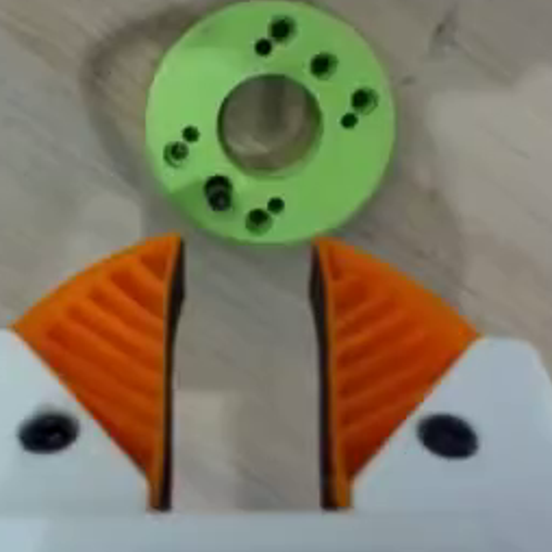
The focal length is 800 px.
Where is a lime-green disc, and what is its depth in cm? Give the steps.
Position in the image: (270, 42)
Endpoints: (146, 121), (394, 121)
Apparent size = 394 - 146 = 248 px
Physical size: about 8.7 cm
Distance = focal length * physical size / apparent size = 800 * 8.7 / 248 = 28.1 cm
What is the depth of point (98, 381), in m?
0.15
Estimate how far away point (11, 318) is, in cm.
31.5
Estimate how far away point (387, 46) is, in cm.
29.0
